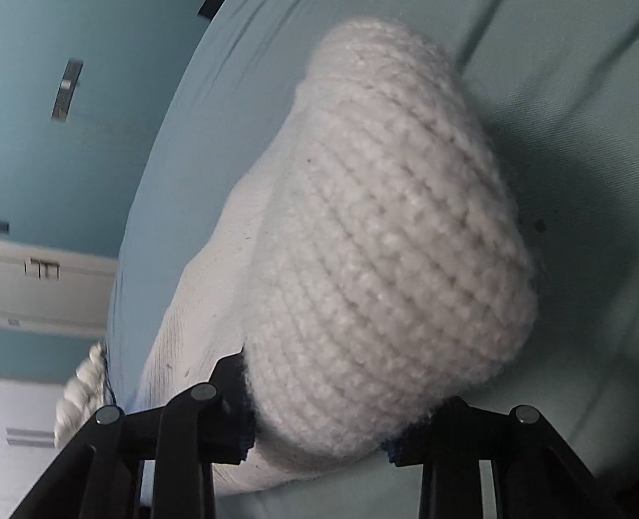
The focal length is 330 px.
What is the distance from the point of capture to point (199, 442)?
6.5cm

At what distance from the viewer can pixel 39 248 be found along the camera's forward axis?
1.508 m

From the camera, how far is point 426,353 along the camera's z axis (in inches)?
2.70

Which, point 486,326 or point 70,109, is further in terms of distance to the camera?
point 70,109

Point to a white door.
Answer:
(14, 280)

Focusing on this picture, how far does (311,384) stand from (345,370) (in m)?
0.012

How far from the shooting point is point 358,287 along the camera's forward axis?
0.227 ft

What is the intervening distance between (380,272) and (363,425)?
42 millimetres

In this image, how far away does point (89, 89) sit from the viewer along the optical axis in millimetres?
1163

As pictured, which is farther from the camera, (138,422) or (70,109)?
(70,109)

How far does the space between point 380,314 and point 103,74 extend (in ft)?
5.874

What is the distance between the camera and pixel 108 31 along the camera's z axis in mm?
1016

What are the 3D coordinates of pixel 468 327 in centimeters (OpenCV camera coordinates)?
(3.4, 1.5, 6.7)

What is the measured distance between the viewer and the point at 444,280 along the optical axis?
6.5 cm

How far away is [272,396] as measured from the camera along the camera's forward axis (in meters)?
0.087

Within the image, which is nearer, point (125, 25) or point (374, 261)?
point (374, 261)

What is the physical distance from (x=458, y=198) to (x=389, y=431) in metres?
0.062

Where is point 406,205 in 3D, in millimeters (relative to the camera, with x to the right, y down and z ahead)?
(18, -11, 65)
